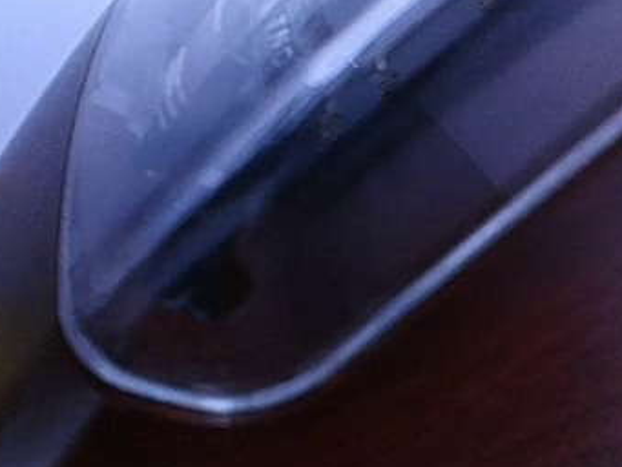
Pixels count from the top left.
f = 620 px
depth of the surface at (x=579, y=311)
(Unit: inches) 1.7
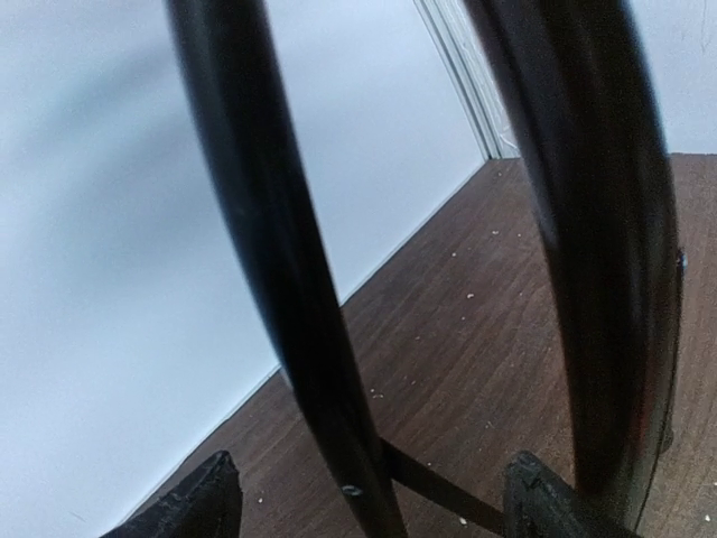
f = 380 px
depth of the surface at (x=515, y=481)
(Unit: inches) 3.4
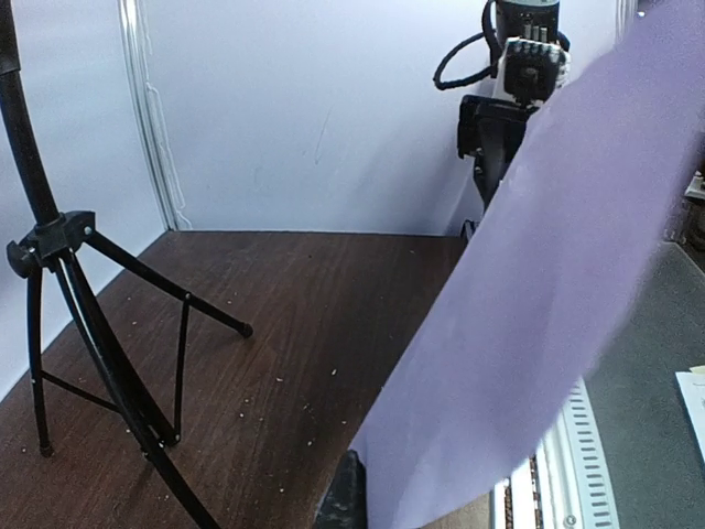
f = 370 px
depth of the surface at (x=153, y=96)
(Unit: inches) 28.0
